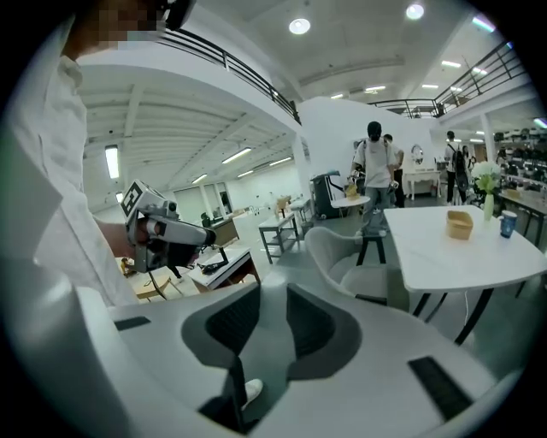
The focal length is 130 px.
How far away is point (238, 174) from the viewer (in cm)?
553.8

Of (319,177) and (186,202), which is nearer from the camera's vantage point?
(319,177)

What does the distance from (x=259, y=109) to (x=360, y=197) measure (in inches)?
80.67

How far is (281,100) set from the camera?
2920 millimetres

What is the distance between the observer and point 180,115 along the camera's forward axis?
57.25 inches

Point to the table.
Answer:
(461, 251)

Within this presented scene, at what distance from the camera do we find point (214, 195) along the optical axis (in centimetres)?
543.5

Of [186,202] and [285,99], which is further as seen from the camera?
[186,202]

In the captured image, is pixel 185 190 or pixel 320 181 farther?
pixel 185 190

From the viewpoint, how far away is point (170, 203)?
0.210m

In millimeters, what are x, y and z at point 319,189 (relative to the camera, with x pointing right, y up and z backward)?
(1021, 718, -2899)

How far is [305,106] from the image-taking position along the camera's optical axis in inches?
133.80

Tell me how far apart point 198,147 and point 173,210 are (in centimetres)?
365.5

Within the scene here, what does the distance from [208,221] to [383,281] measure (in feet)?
13.633

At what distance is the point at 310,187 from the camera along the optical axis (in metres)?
3.489

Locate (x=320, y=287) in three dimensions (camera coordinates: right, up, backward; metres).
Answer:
(0.451, -0.667, -1.166)

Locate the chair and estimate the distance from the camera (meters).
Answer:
(343, 257), 0.751 meters

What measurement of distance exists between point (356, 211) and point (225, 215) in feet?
16.330

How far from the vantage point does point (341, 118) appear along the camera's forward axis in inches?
119.77
